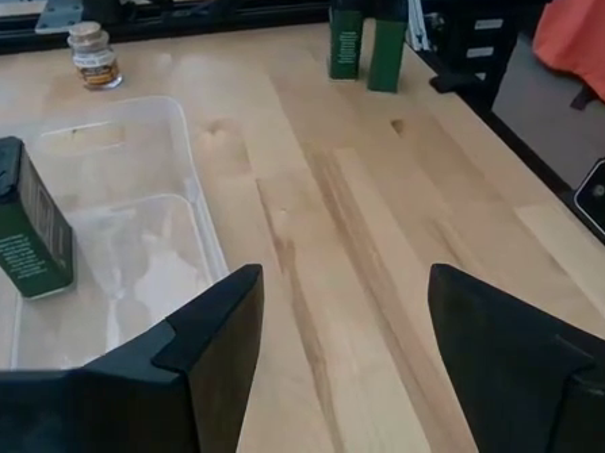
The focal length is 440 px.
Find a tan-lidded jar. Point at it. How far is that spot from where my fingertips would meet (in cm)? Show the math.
Where the fingertips would meet: at (344, 291), depth: about 11.0 cm
Tan-lidded jar: at (94, 58), depth: about 44.7 cm
Ahead = object depth - fingertip depth = 44.7 - 11.0 = 33.7 cm
Right of the fingertips: about -22.6 cm
Down from the fingertips: about -17.9 cm
Total distance = sqrt(ahead^2 + right^2 + down^2) = sqrt(33.7^2 + (-22.6)^2 + (-17.9)^2) = 44.3 cm
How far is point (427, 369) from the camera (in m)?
0.25
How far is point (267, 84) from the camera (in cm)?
47.8
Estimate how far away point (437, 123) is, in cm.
42.6
